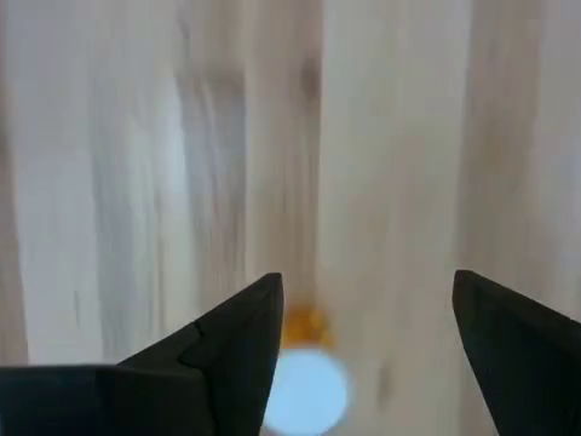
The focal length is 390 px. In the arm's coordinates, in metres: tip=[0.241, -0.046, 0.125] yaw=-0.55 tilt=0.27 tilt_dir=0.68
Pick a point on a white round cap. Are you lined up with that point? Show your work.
White round cap: pixel (303, 386)
Spot straight below the gripper: (330, 233)
Error right in the image ≈ -0.018 m
Error up in the image ≈ -0.065 m
Image right, in the arm's axes = (cos(yaw), sin(yaw)) = (cos(-0.55), sin(-0.55)) = (0.853, -0.523)
Image up, in the arm's axes = (-sin(yaw), cos(yaw)) = (0.523, 0.853)
Move = error right × image right + error up × image up = -0.018 × (0.853, -0.523) + (-0.065) × (0.523, 0.853) = (-0.049, -0.046) m
Goal = tip + move = (0.241, -0.046) + (-0.049, -0.046) = (0.192, -0.092) m
Distance to move = √((-0.049)² + (-0.046)²) = 0.067 m
Lined up (within 0.02 m)? 0.067 ≥ 0.02, so no
